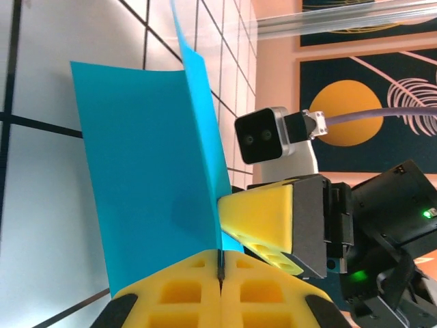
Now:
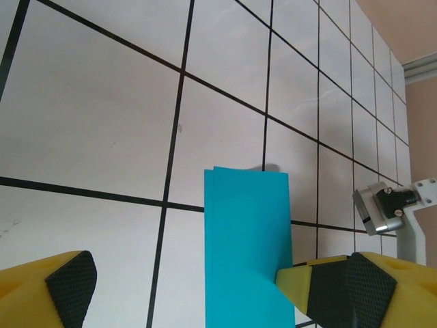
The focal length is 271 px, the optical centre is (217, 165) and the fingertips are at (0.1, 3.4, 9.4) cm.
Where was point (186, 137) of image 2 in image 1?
[38, 16]
